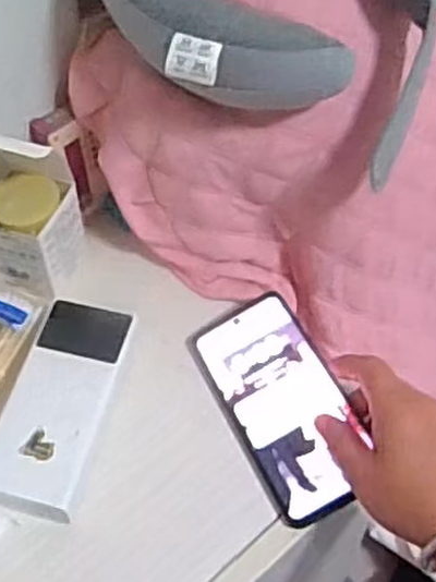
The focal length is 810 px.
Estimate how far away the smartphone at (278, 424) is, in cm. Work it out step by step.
Edges: (234, 309), (343, 507)
True size parallel to the image plane: about 15.5 cm
Size in pixels = sqrt((343 - 234)^2 + (507 - 309)^2) = 226 px
Depth = focal length * true size / size in pixels = 810 * 15.5 / 226 = 55.6 cm
